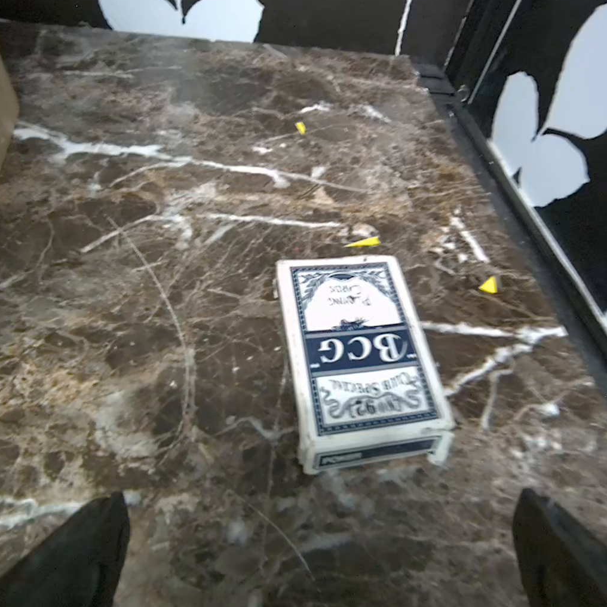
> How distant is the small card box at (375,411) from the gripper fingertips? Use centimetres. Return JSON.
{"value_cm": 7.8}
